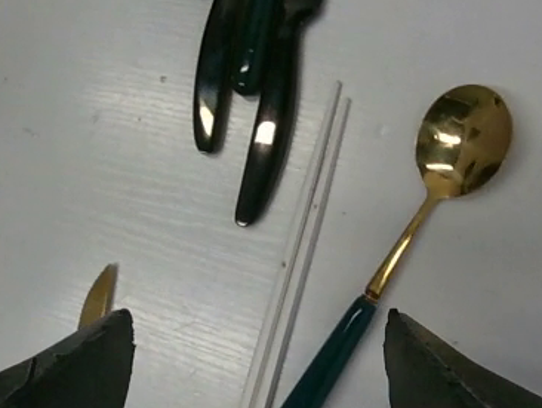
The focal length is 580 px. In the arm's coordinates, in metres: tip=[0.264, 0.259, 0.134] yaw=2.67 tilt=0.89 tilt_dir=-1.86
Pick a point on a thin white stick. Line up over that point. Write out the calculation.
Thin white stick: pixel (302, 209)
Going straight down, the gripper lands at: (330, 294)
Error right in the picture ≈ -0.012 m
Error up in the picture ≈ 0.039 m
Picture right, in the arm's axes = (cos(yaw), sin(yaw)) = (cos(2.67), sin(2.67)) = (-0.891, 0.454)
Picture up, in the arm's axes = (-sin(yaw), cos(yaw)) = (-0.454, -0.891)
Move = error right × picture right + error up × picture up = -0.012 × (-0.891, 0.454) + 0.039 × (-0.454, -0.891) = (-0.007, -0.040) m
Goal = tip + move = (0.264, 0.259) + (-0.007, -0.040) = (0.257, 0.219) m
Length of the move = √((-0.007)² + (-0.040)²) = 0.041 m
Lined up before moving (within 0.02 m)? 0.041 ≥ 0.02, so no
